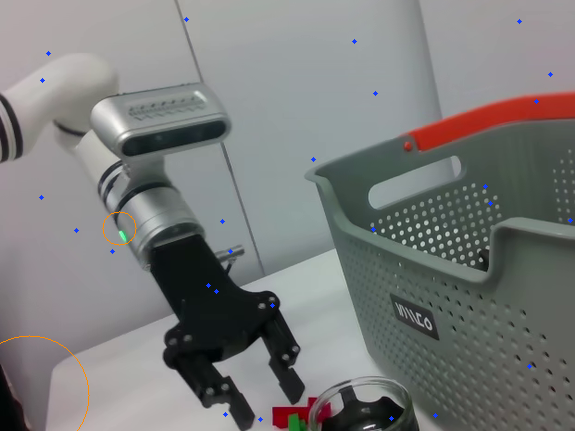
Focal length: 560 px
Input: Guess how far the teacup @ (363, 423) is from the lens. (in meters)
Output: 0.430
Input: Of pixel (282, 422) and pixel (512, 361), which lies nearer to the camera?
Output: pixel (512, 361)
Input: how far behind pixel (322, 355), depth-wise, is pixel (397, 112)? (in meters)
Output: 0.331
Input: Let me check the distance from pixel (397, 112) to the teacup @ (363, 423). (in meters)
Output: 0.606
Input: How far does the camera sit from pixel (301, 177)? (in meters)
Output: 0.899
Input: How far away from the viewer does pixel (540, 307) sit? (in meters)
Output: 0.273
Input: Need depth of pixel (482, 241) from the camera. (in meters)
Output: 0.614
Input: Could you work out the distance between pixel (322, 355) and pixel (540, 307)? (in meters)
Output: 0.347
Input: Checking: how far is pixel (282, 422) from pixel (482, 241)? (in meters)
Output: 0.294
